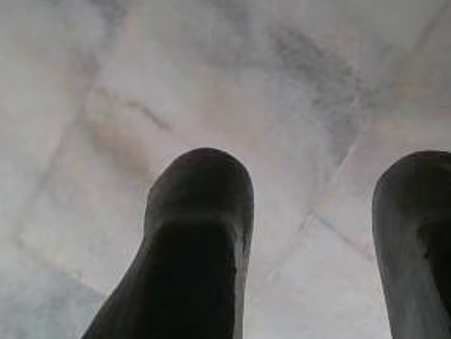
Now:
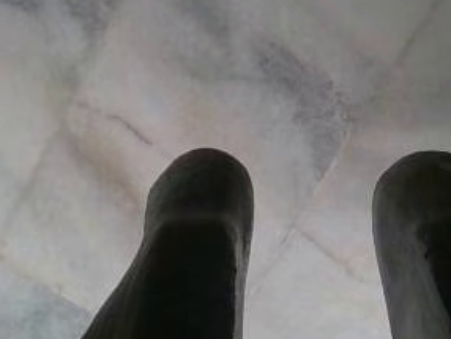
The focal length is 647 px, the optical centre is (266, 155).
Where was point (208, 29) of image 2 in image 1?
[227, 15]
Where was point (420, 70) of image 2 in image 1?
[439, 55]
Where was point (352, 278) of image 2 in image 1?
[370, 264]
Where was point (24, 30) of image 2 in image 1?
[43, 18]
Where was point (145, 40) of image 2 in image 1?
[164, 27]
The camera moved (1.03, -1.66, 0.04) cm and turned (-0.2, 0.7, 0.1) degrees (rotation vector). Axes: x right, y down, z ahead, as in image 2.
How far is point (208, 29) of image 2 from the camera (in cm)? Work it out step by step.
In image 1: (227, 15)
Lens distortion: small
With the camera's turn undone = (227, 15) rotated by (0.2, -0.7, -0.1) degrees = (219, 13)
Parallax in y = 13 − 29 = -16 px
Pixels from centre = 13 − 155 = -142 px
Depth = (focal length × move down − pixels from centre × move ahead) / parallax = (647 × (-1.66) − (-142) × 0.04) / (-16) = (-1074.02 − (-5.68)) / (-16) = -1068.34 / (-16) = 66.8 cm
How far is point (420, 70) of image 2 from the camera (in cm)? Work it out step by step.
In image 1: (439, 55)
Lens distortion: small
With the camera's turn undone = (439, 55) rotated by (0.2, -0.7, -0.1) degrees = (430, 53)
Parallax in y = 53 − 70 = -17 px
Pixels from centre = 53 − 155 = -102 px
Depth = (focal length × move down − pixels from centre × move ahead) / parallax = (647 × (-1.66) − (-102) × 0.04) / (-17) = (-1074.02 − (-4.08)) / (-17) = -1069.94 / (-17) = 62.9 cm
